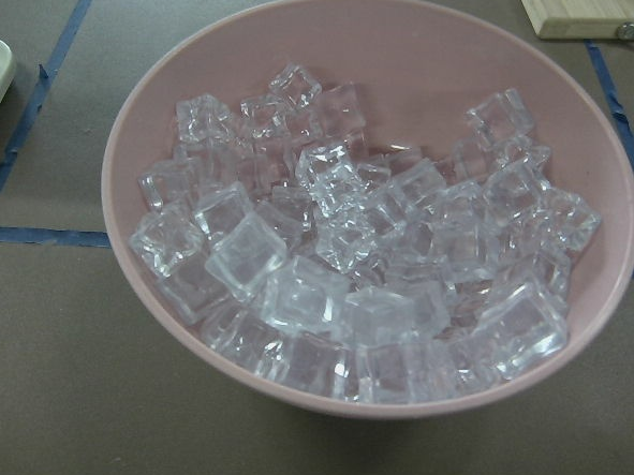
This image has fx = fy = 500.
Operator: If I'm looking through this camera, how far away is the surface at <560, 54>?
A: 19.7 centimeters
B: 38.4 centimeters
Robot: B
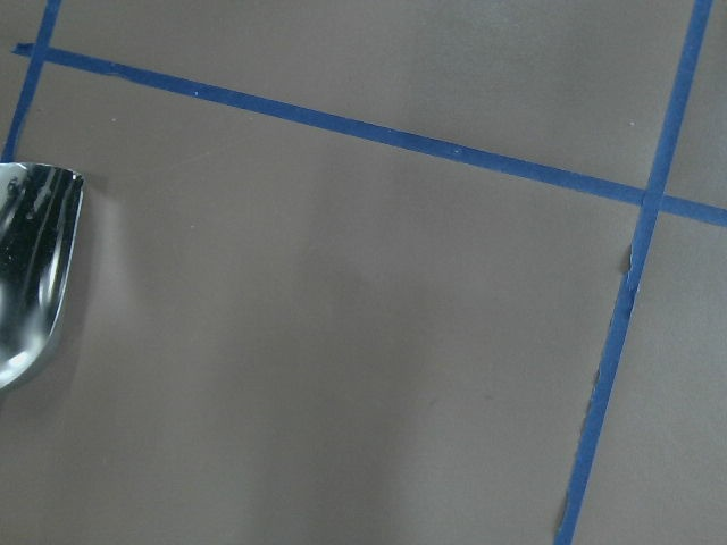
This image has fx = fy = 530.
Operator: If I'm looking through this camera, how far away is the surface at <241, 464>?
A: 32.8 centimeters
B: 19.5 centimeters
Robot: A
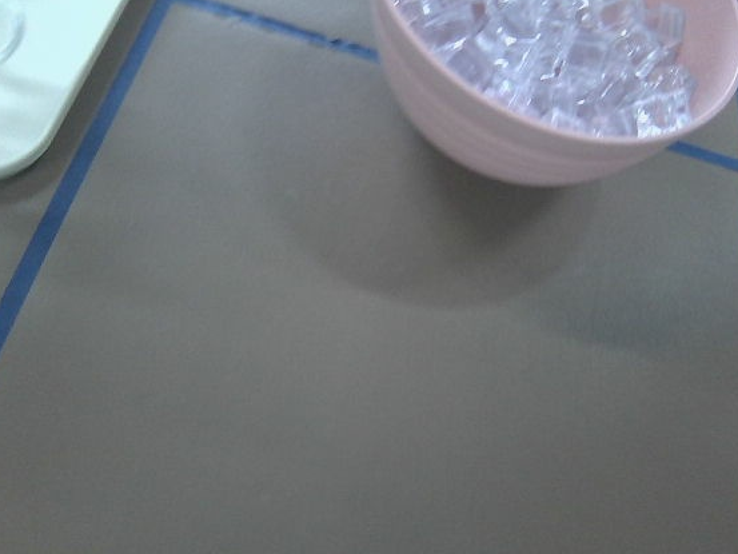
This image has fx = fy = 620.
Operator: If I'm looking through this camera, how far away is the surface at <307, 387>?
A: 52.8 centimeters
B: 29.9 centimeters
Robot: B
